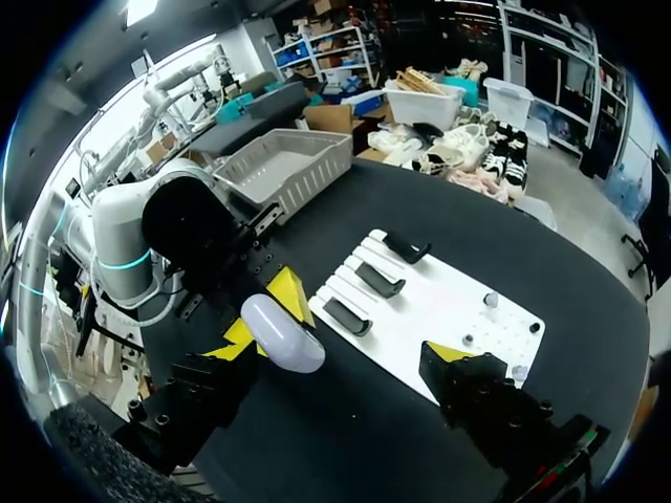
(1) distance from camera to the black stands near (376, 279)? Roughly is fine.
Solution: 27 cm
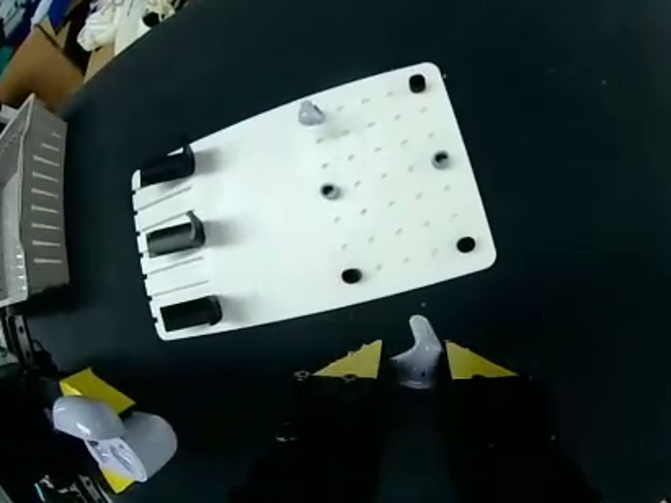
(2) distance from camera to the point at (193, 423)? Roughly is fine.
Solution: 30 cm
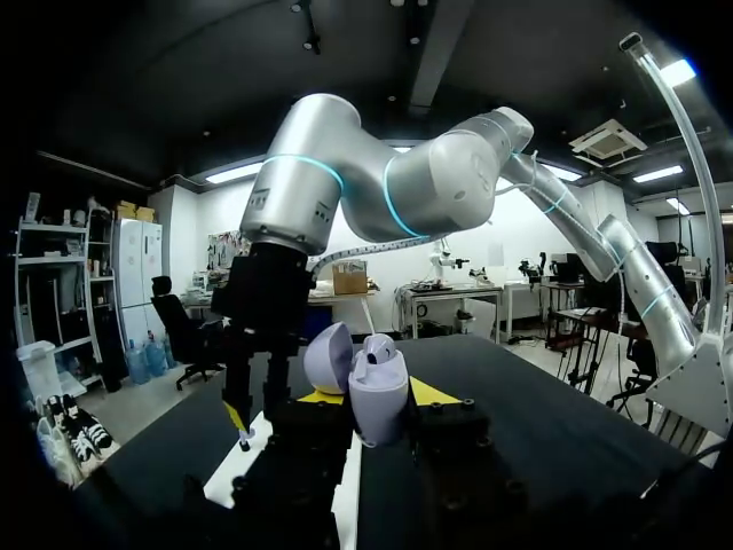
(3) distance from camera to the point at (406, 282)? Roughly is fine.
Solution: 308 cm
